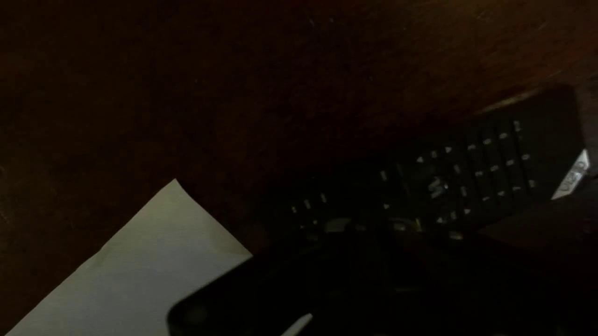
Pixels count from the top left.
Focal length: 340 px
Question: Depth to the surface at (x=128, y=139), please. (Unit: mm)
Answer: 199 millimetres

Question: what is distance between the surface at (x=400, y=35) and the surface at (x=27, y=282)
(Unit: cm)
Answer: 27.9 centimetres

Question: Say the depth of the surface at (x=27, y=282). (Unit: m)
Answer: 0.228 metres

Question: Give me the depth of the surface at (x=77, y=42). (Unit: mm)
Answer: 185 millimetres

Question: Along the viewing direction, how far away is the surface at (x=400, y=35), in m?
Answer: 0.178 metres

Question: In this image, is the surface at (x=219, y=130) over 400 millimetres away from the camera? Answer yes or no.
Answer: no

